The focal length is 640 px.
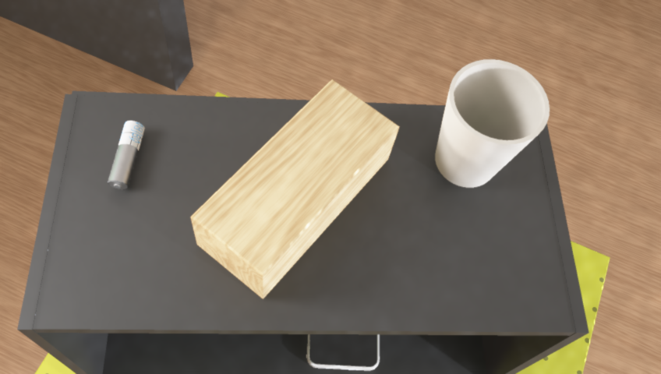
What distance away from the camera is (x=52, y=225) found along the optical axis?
443mm

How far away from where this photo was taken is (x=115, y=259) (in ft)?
1.432

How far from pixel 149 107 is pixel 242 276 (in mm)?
160

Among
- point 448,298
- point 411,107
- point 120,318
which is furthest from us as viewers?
point 411,107

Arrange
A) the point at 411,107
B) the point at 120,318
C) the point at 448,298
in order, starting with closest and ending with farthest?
the point at 120,318 < the point at 448,298 < the point at 411,107

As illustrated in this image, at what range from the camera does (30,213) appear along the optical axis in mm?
1875

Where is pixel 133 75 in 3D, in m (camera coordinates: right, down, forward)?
(-0.650, -0.367, 2.125)

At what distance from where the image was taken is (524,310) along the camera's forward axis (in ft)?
1.469

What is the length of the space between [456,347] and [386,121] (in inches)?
11.23

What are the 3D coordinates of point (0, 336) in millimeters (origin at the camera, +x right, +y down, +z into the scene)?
(-878, 397, 1712)

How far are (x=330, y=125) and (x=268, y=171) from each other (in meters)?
0.056

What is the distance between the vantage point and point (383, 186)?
48.1 cm

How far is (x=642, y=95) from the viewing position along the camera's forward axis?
90.16 inches

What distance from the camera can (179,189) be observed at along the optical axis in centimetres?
46.5

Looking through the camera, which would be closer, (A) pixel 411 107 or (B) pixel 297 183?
(B) pixel 297 183

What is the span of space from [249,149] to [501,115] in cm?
18.9

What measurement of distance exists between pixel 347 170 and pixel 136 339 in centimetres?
30.4

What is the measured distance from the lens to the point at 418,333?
440 millimetres

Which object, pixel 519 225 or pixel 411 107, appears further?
pixel 411 107

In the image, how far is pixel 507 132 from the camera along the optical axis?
475mm

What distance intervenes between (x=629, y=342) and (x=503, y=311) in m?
1.648

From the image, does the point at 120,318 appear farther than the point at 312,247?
No

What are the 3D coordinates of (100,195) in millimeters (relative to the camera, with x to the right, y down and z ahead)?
(-163, 6, 457)
